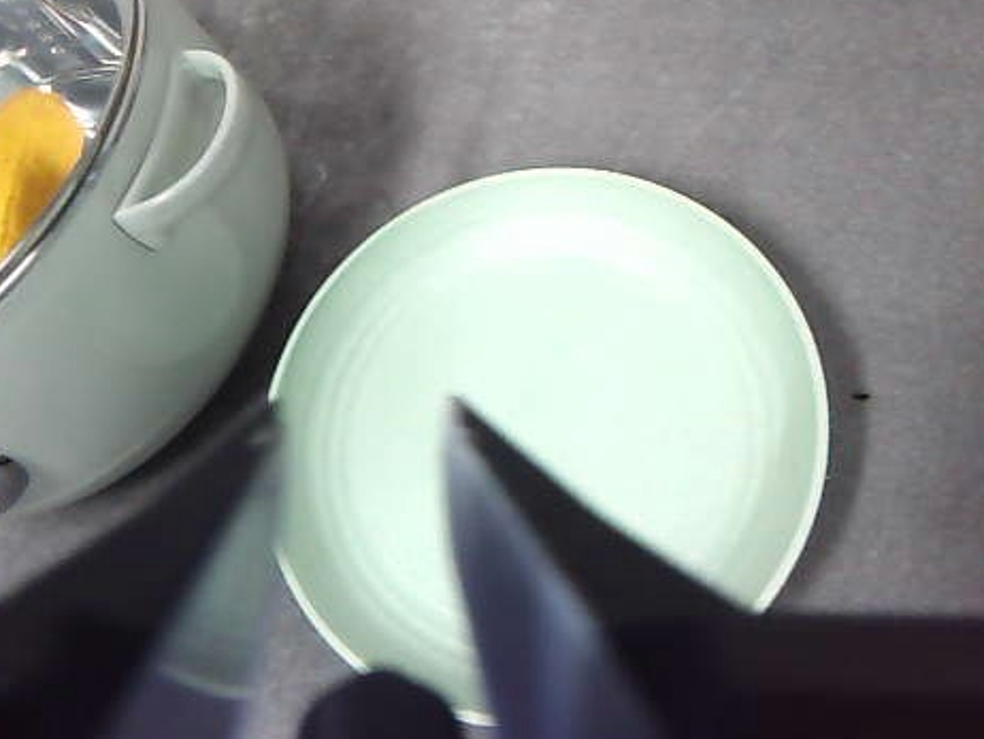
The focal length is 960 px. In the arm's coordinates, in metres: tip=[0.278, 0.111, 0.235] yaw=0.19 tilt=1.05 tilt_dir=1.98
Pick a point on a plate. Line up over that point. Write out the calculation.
Plate: pixel (588, 305)
Where the gripper would land: (607, 716)
Offset right in the image ≈ 0.014 m
Offset up in the image ≈ 0.139 m
Image right, in the arm's axes = (cos(yaw), sin(yaw)) = (cos(0.19), sin(0.19)) = (0.982, 0.189)
Image up, in the arm's axes = (-sin(yaw), cos(yaw)) = (-0.189, 0.982)
Move = offset right * image right + offset up * image up = 0.014 * (0.982, 0.189) + 0.139 * (-0.189, 0.982) = (-0.013, 0.139) m
Target = tip + move = (0.278, 0.111) + (-0.013, 0.139) = (0.265, 0.250) m
Distance to move = sqrt((-0.013)^2 + 0.139^2) = 0.140 m
Lined up to begin with (within 0.02 m)? 0.140 >= 0.02, so no
